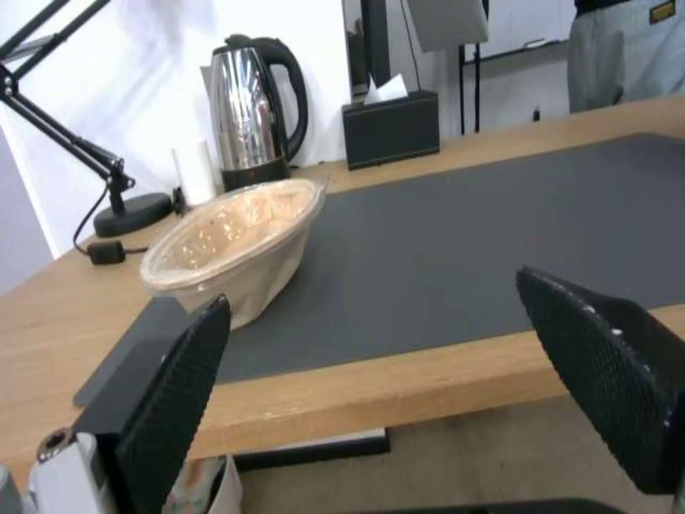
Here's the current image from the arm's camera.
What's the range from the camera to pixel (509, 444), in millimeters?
1078mm.

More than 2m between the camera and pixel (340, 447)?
No.

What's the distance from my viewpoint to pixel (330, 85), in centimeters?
81.2cm.

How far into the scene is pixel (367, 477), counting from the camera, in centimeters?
105.5cm.

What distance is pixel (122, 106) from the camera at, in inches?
32.6in.

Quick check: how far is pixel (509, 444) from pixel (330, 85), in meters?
0.958m.

